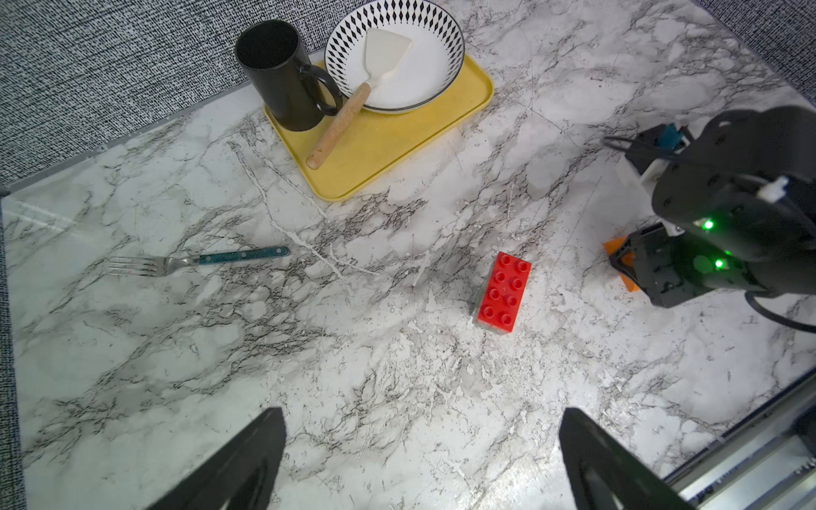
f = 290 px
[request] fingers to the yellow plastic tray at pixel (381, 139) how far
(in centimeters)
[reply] Around 38 cm, I'd say.
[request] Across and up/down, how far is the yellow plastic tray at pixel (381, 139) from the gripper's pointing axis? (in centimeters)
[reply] You'd move 5 cm left and 5 cm up.
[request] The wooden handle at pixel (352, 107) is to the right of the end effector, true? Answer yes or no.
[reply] No
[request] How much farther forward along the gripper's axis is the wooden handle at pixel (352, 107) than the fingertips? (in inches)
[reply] That'd be 13 in.
